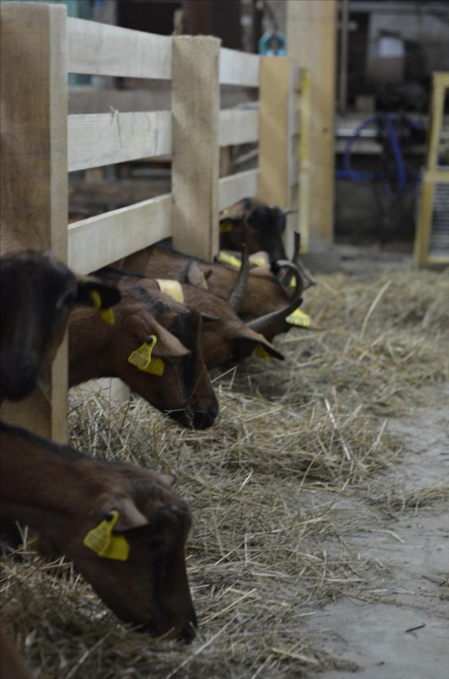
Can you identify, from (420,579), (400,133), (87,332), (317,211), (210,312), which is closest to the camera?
(420,579)

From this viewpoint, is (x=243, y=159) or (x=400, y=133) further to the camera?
(x=400, y=133)

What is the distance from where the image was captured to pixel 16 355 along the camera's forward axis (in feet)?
10.2

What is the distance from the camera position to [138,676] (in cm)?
304

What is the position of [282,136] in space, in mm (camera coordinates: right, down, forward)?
(489, -1709, 9133)

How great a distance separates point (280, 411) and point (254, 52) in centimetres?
754

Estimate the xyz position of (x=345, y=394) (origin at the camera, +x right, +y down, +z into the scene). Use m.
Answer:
(0.74, 0.34, 6.63)

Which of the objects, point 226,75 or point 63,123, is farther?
point 226,75

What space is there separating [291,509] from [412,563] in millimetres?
639

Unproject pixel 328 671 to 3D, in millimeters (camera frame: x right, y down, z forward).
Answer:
(315, 1001, 3266)

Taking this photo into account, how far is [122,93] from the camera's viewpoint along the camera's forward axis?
1068 centimetres

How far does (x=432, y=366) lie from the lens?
7.44m

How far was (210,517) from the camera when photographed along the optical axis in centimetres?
439

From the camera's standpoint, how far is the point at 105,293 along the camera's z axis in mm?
3707

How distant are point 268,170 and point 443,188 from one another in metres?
3.34

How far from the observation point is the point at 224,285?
6605 millimetres

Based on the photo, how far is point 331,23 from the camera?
10922 millimetres

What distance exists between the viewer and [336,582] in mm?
3945

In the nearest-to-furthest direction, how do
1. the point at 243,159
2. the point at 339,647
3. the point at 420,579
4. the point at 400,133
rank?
1. the point at 339,647
2. the point at 420,579
3. the point at 243,159
4. the point at 400,133

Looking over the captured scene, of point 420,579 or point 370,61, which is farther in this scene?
point 370,61

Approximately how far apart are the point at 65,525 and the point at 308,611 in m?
0.97

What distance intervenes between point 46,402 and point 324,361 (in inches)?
141

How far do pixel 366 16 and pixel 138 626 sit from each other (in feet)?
45.9
